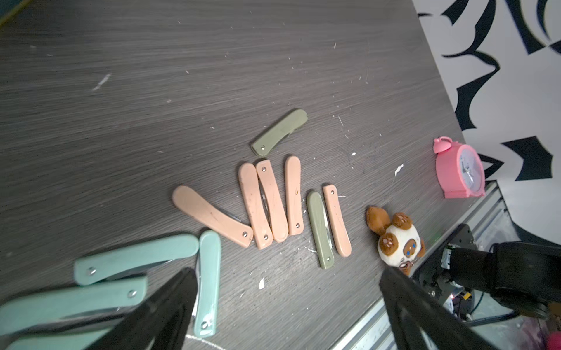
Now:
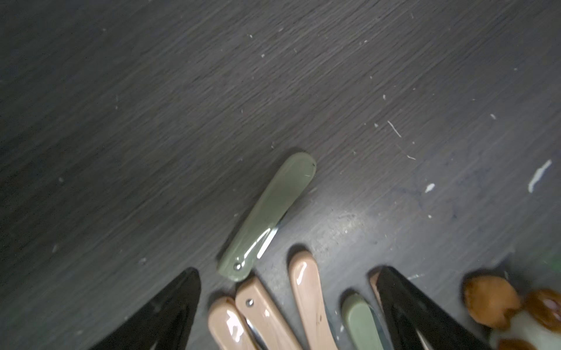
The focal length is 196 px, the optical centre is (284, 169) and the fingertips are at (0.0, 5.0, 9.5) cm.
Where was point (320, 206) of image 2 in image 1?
[304, 140]
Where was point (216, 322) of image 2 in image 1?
[245, 171]
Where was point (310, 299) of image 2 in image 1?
[293, 181]
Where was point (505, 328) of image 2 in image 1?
[384, 233]
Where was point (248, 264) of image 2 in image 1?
[267, 150]
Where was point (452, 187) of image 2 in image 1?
[363, 158]
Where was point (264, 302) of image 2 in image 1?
[271, 171]
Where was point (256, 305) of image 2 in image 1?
[267, 172]
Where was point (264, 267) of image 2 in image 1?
[271, 159]
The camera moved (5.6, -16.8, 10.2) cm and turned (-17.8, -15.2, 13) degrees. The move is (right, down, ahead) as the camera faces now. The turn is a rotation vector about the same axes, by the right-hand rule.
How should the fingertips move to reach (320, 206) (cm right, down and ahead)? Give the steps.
Same point in image 1: (304, 140)
Lens distortion: small
With the camera's turn undone = (304, 140) rotated by (17.8, 15.2, -13) degrees = (348, 57)
Parallax in y = 57 - 206 = -149 px
Pixels from centre = 57 - 169 = -112 px
Depth = (focal length * move down - pixels from centre * move ahead) / parallax = (196 * (-16.8) - (-112) * 10.2) / (-149) = (-3292.8 - (-1142.4)) / (-149) = -2150.4 / (-149) = 14.4 cm
Right of the camera = (x - centre x) * depth / focal length = (320 - 284) * 14.4 / 196 = 2.6 cm
Down from the camera = (y - centre y) * depth / focal length = (206 - 169) * 14.4 / 196 = 2.7 cm
Offset = (right, down, depth) - fingertips = (2.6, 2.7, 14.4) - (0.0, 5.0, 9.5) = (2.6, -2.3, 4.9) cm
If I closed now, would that point be between the fingertips? no
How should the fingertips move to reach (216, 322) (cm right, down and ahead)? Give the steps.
Same point in image 1: (245, 171)
Lens distortion: small
With the camera's turn undone = (245, 171) rotated by (17.8, 15.2, -13) degrees = (291, 112)
Parallax in y = 112 - 322 = -210 px
Pixels from centre = 112 - 169 = -57 px
Depth = (focal length * move down - pixels from centre * move ahead) / parallax = (196 * (-16.8) - (-57) * 10.2) / (-210) = (-3292.8 - (-581.4)) / (-210) = -2711.4 / (-210) = 12.9 cm
Right of the camera ~ -4.6 cm
Down from the camera ~ 9.5 cm
Offset = (right, down, depth) - fingertips = (-4.6, 9.5, 12.9) - (0.0, 5.0, 9.5) = (-4.6, 4.5, 3.4) cm
If I closed now, would that point be between the fingertips? no
